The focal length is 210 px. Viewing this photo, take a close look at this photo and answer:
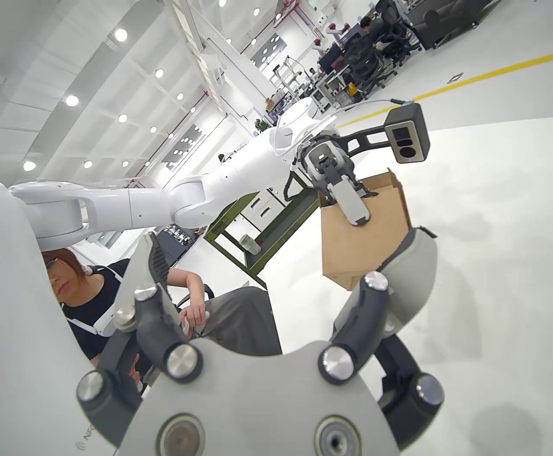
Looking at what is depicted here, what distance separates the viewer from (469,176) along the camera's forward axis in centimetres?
31.7

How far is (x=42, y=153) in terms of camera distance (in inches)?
141.26

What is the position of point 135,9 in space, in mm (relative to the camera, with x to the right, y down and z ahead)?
(-2195, -3533, 3152)

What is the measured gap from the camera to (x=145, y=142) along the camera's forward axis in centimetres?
573.5

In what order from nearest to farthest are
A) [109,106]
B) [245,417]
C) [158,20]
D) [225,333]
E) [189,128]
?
[245,417], [225,333], [158,20], [109,106], [189,128]

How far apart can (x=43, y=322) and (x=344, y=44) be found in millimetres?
4698

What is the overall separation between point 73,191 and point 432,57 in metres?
4.162

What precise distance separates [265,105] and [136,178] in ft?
14.049

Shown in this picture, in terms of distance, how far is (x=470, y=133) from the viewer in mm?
368

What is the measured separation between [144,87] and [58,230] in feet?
18.307

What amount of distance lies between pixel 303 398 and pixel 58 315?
1.192 ft

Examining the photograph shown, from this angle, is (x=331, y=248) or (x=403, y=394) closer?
(x=403, y=394)

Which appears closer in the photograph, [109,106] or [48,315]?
[48,315]

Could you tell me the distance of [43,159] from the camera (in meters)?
3.677

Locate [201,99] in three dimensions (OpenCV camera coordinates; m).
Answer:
(-1.988, -3.627, 6.178)

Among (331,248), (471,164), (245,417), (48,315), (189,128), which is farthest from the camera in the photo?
(189,128)

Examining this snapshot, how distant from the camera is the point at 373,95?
3.666 metres

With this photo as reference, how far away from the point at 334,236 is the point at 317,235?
38.3 cm

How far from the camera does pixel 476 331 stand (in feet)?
0.643

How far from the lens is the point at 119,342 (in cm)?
7.1

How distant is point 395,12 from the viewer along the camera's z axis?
3064 millimetres

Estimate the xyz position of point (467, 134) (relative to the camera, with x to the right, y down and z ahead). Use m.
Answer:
(0.399, -0.168, 0.374)

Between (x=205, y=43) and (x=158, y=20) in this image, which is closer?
(x=158, y=20)
